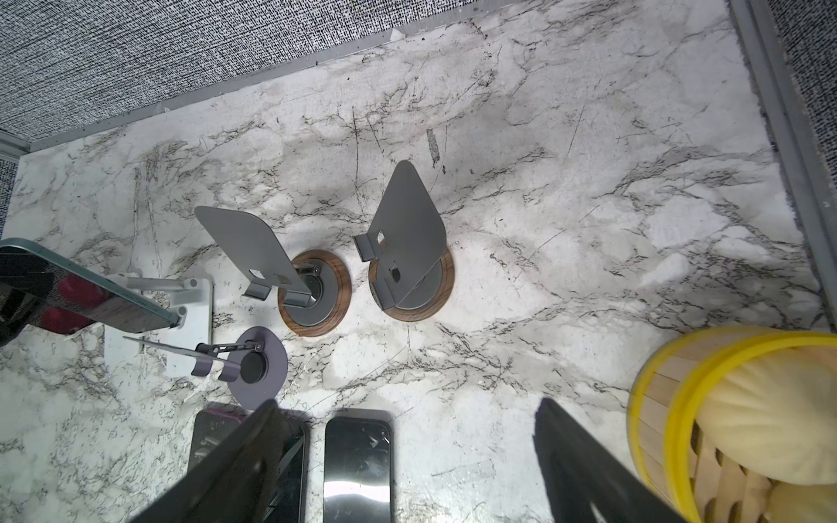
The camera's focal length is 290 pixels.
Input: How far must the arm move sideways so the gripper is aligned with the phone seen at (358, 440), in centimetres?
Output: It's 5.0 cm left.
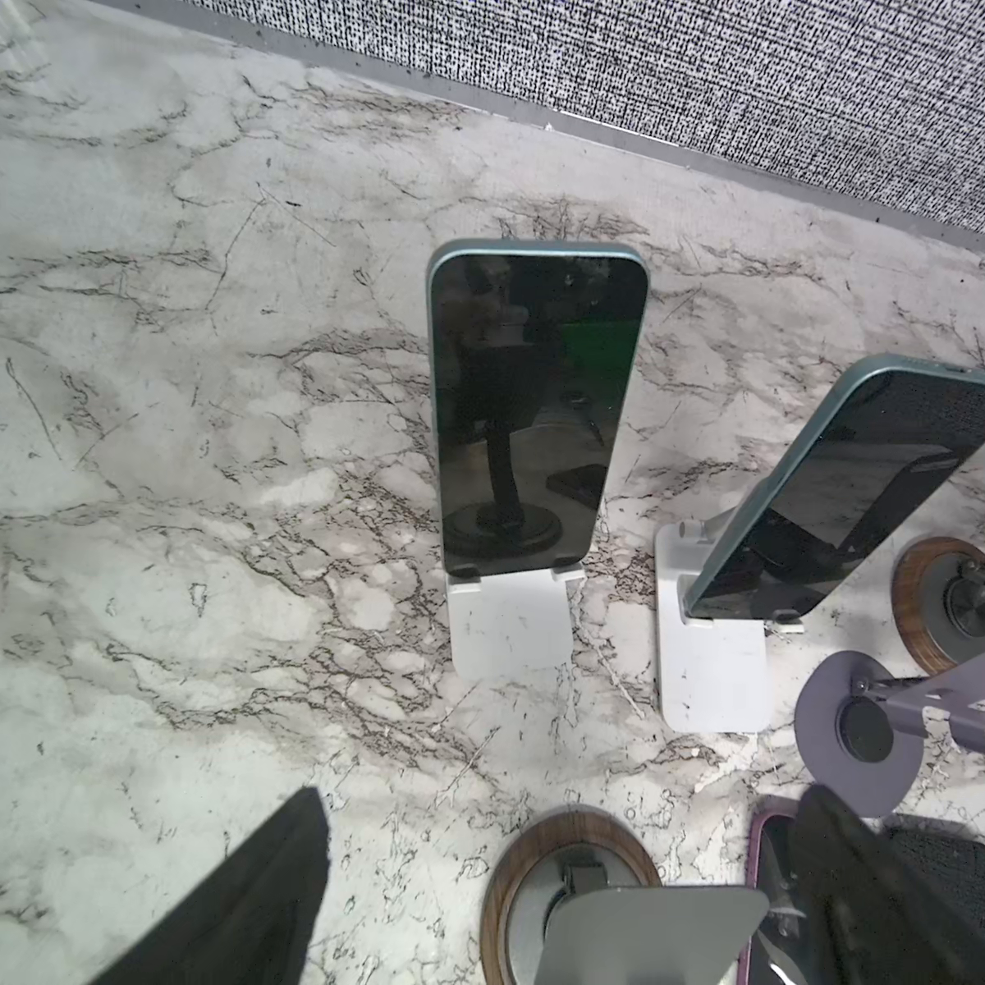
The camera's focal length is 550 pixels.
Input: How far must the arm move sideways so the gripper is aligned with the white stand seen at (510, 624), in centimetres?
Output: It's 2.2 cm left.
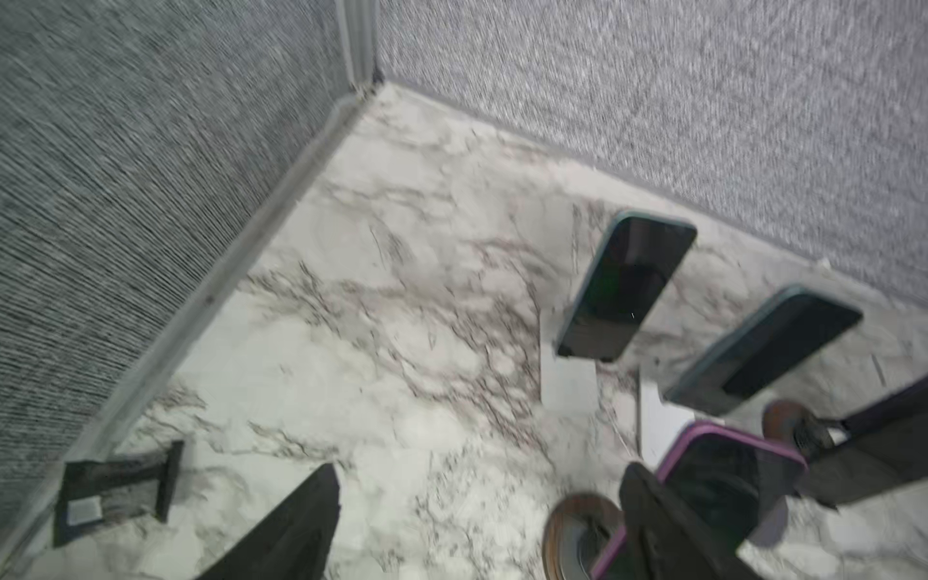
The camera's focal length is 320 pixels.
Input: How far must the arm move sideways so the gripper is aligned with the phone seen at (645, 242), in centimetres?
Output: It's 13.4 cm right.
